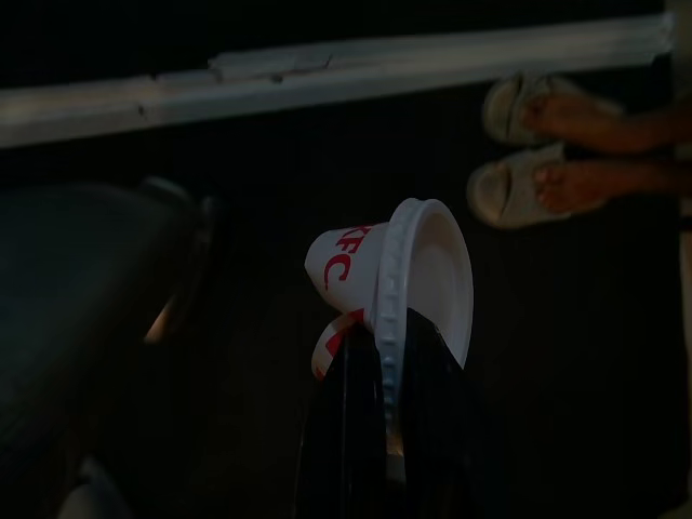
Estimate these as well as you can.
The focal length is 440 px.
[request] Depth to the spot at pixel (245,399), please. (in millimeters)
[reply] 463 mm
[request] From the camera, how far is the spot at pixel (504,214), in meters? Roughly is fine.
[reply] 0.50 m
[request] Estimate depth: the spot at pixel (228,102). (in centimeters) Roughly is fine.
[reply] 43 cm
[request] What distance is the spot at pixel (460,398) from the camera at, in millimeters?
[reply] 75 mm
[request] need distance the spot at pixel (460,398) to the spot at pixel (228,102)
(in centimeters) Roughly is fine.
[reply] 42 cm
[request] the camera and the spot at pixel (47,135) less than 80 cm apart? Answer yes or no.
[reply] Yes
